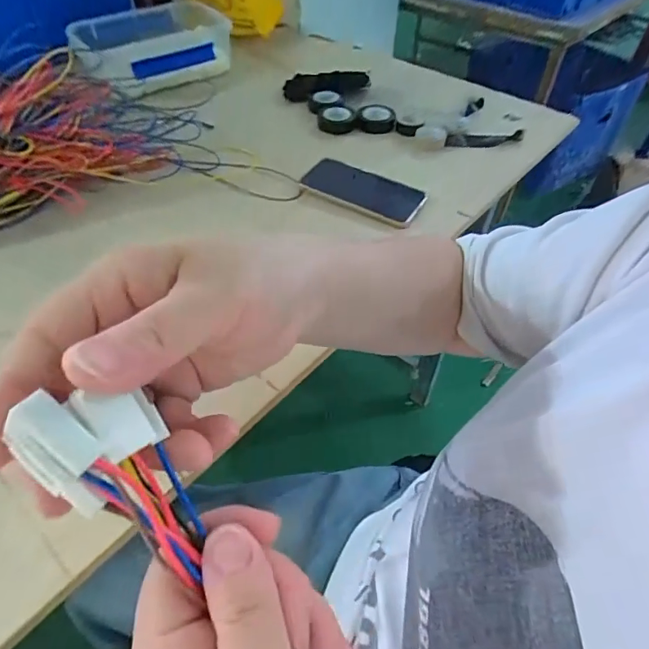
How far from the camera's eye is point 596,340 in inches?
8.96

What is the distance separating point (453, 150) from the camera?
695 mm

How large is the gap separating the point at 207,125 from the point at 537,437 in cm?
69.3

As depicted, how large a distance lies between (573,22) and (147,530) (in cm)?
152.0

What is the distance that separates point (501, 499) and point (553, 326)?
0.379 feet

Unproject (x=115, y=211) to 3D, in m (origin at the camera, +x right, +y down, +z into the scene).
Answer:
(-0.263, -0.143, 0.581)

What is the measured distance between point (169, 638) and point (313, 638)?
4.7 centimetres

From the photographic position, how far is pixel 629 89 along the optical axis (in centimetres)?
181.2

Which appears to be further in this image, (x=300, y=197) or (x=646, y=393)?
(x=300, y=197)

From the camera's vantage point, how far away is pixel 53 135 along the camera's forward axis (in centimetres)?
54.8

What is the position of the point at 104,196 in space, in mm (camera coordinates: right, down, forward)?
(-277, -161, 579)

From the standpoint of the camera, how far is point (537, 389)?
23.9 centimetres

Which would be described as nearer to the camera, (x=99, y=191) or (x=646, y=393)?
(x=646, y=393)

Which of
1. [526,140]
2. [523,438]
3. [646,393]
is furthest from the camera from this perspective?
[526,140]

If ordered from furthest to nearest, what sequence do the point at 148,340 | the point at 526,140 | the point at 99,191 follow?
the point at 526,140
the point at 99,191
the point at 148,340

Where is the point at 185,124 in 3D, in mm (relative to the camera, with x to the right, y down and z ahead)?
(-214, -308, 709)

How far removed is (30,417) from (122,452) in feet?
0.09

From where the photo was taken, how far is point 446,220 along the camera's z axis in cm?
59.9

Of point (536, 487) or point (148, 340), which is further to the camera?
point (536, 487)

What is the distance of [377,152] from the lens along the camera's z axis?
697 millimetres

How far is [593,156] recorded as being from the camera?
189.2 centimetres

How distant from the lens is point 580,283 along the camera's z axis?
10.12 inches

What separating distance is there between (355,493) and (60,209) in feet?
1.59
